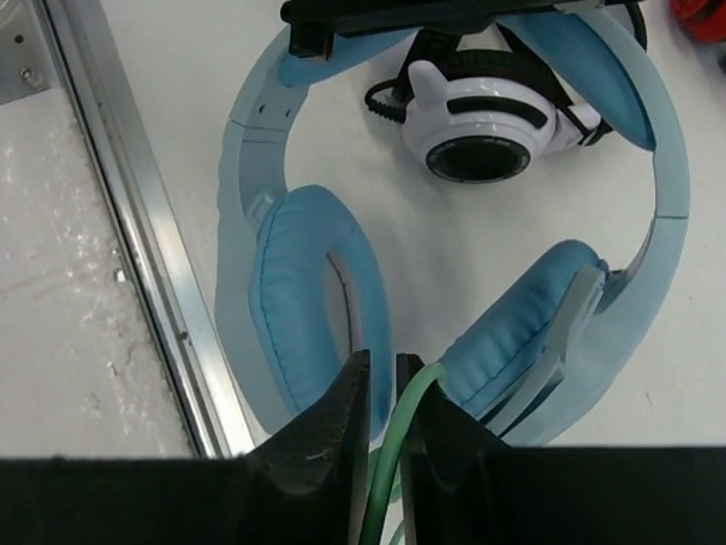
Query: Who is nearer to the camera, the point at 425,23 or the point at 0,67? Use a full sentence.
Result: In the depth comparison of the point at 425,23 and the point at 0,67, the closer one is the point at 425,23.
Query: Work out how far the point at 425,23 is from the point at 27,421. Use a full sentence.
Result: The distance separating the point at 425,23 and the point at 27,421 is roughly 37.0 centimetres.
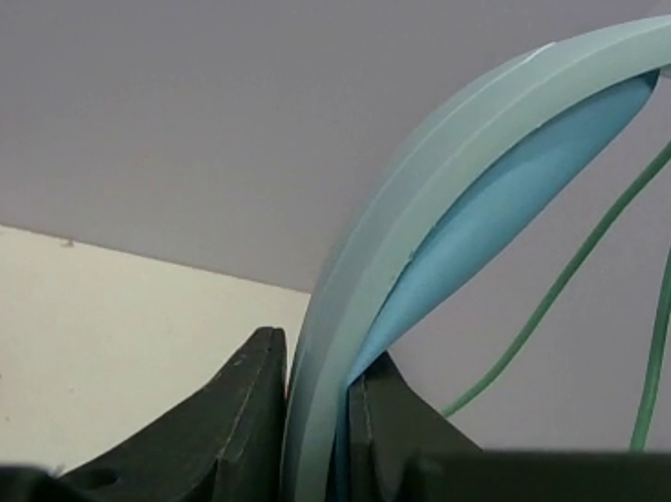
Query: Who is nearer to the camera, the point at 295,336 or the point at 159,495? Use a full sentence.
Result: In the depth comparison of the point at 295,336 and the point at 159,495, the closer one is the point at 159,495.
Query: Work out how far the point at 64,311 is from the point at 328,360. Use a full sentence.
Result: The distance separating the point at 64,311 and the point at 328,360 is roughly 72.8 centimetres.
